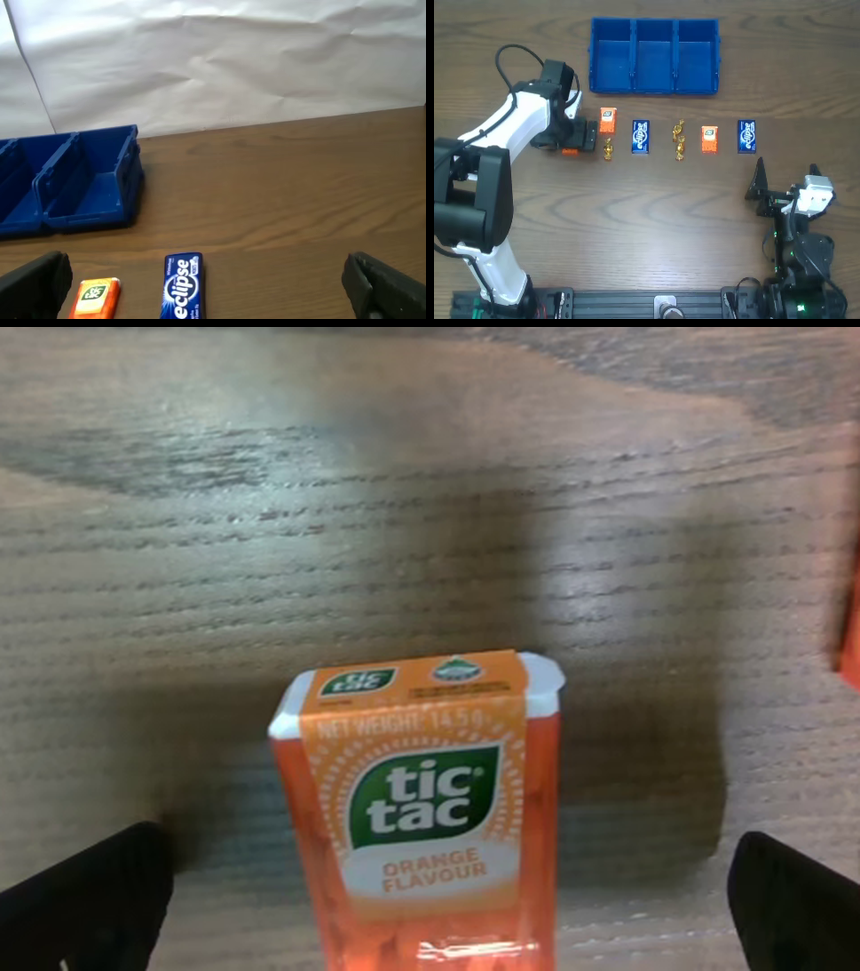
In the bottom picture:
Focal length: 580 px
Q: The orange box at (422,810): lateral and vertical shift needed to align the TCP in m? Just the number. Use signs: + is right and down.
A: [-0.002, -0.021]
